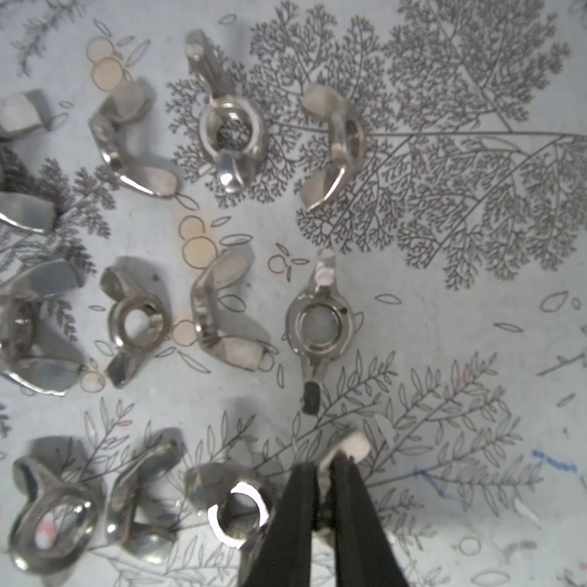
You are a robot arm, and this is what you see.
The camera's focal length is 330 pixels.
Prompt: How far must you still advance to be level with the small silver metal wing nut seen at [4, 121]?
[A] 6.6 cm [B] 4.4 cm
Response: B

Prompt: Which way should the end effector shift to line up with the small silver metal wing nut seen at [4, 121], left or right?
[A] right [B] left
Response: B

